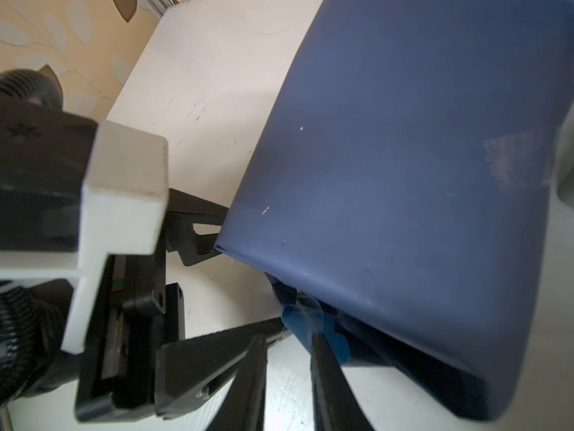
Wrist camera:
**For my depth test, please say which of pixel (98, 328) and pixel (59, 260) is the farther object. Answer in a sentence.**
I'd go with pixel (98, 328).

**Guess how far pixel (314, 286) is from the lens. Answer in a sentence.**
That's 10.3 cm.

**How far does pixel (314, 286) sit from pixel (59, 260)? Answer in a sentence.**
They're about 8.7 cm apart.

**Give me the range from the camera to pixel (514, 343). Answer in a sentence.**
Its depth is about 7.4 cm.

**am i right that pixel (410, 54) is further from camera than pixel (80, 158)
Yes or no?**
yes

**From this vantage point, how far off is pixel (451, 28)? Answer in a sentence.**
It's 10.4 cm away.

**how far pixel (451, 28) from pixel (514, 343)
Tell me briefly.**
Around 11.8 cm.

